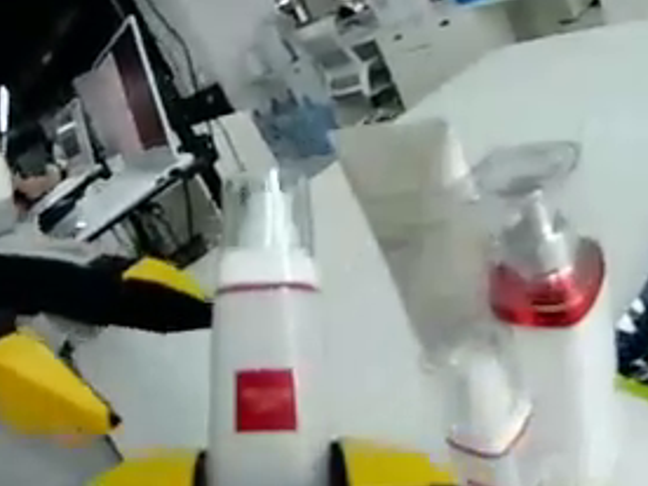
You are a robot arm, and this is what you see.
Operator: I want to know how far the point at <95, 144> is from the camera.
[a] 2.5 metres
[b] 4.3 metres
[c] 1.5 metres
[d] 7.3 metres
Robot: c
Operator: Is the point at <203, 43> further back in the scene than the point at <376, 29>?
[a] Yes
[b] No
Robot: a
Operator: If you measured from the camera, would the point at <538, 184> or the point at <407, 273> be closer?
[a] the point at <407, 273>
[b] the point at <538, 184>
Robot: b
